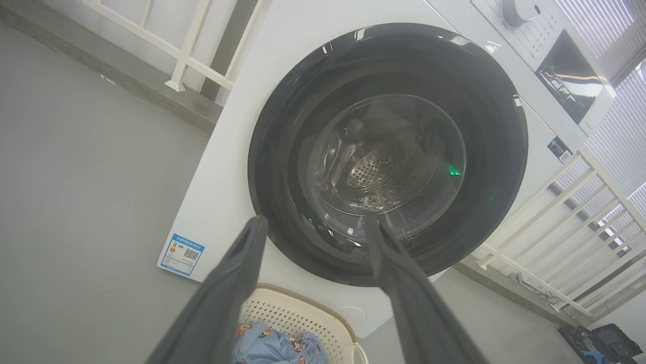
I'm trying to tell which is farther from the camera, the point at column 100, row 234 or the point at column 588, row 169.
the point at column 588, row 169

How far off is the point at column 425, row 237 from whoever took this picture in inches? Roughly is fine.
~20 inches

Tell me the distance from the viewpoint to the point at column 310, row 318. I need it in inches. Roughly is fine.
~23 inches

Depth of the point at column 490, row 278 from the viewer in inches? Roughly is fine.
~70 inches

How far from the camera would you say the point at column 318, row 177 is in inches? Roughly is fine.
~19 inches

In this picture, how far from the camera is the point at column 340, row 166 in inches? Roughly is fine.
~20 inches

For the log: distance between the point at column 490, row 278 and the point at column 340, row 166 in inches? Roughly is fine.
~73 inches

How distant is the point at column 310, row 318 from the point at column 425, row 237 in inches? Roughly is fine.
~13 inches

